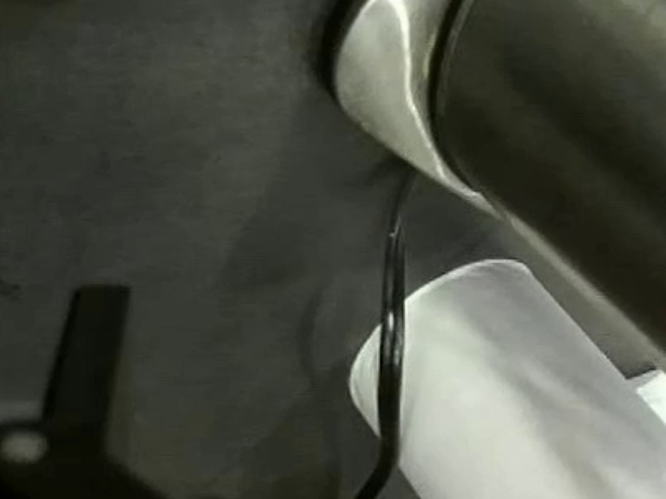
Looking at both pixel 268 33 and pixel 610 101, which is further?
pixel 268 33

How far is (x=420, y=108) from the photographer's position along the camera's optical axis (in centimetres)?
32.9

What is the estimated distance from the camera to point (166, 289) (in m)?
0.359

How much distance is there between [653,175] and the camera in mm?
281

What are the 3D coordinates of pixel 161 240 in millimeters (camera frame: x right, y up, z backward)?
(-49, 3, -342)

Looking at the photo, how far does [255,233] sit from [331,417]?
5.00 inches

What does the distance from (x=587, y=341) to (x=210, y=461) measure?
0.142 meters

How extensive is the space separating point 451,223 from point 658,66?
0.144 m

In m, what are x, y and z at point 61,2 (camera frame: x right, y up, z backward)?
(-0.061, 0.056, -0.268)

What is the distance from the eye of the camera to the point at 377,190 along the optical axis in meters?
0.378

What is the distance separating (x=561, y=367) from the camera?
0.416 m

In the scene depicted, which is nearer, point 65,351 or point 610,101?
point 65,351

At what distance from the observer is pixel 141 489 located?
107 mm

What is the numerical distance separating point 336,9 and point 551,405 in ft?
0.530

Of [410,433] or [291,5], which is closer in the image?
[291,5]

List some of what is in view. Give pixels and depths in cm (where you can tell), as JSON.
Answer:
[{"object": "white roll", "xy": [556, 460], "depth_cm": 39.3}, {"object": "thin black cable", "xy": [392, 364]}]

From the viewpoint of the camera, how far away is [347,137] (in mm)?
353

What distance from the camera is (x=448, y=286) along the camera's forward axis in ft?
1.411
